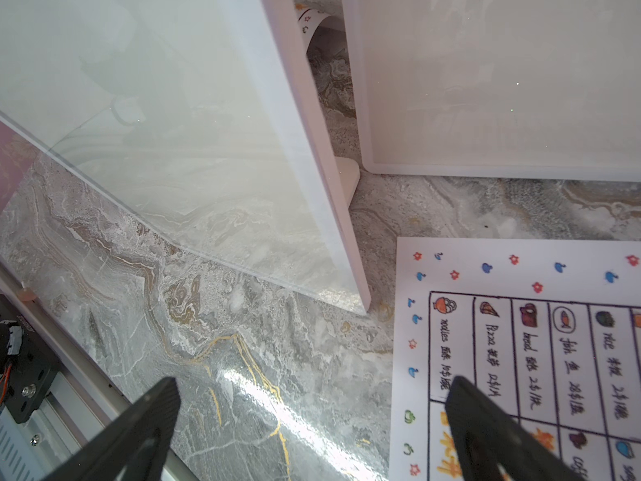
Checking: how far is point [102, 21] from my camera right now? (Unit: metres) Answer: That's 0.070 m.
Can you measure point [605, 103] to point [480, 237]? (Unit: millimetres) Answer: 99 mm
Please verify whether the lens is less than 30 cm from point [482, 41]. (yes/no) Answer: Yes.
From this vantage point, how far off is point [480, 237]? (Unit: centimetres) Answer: It's roughly 21.8 cm from the lens.
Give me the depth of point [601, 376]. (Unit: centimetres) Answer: Somewhere near 17.7 cm.
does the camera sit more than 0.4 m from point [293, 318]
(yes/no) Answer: No.
